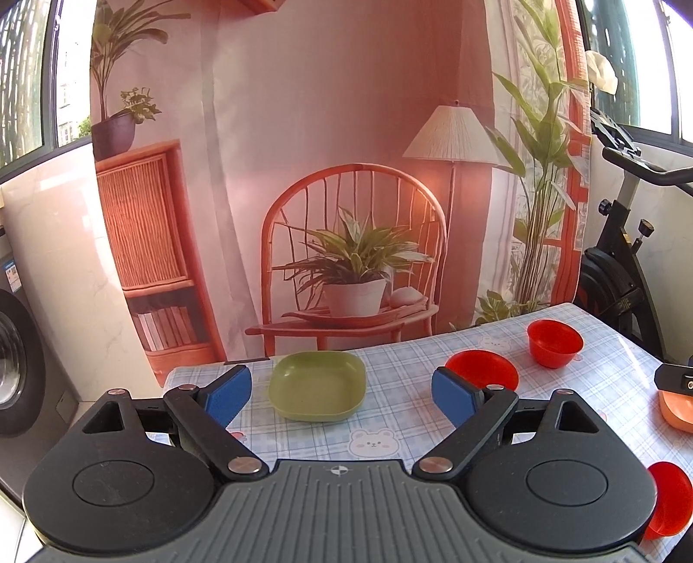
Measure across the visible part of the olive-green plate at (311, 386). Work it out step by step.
Real size ≈ 13.8 cm
Opposite edges: (269, 386), (365, 386)
Apparent size = 365 − 269 = 96 px
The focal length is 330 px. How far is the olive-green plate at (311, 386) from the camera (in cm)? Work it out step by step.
Depth = focal length × real size / apparent size = 330 × 13.8 / 96 = 47.4 cm
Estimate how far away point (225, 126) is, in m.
0.476
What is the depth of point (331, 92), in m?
0.483
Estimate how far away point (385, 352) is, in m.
0.557
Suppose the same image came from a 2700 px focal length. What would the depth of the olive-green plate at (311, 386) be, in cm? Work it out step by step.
Depth = focal length × real size / apparent size = 2700 × 13.8 / 96 = 388.1 cm
